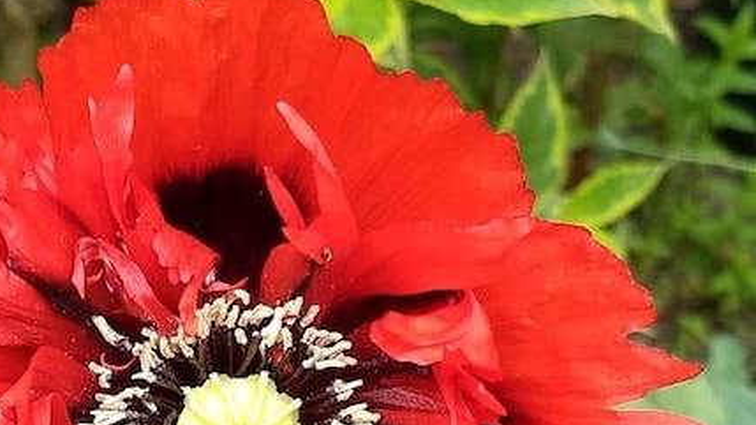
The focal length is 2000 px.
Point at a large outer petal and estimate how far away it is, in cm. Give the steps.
Location: (270, 71)
Edge pixels: (69, 32), (524, 184)
Span in the image = √((524 - 69)² + (184 - 32)²) = 480 px
True span ≈ 5.8 cm
Distance = focal length · true span / span in the image = 2000 · 5.8 / 480 = 24.2 cm
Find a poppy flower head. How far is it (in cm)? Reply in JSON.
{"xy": [226, 424], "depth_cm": 27.0}
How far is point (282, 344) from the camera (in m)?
0.274
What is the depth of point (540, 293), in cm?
24.8
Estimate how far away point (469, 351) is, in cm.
23.9
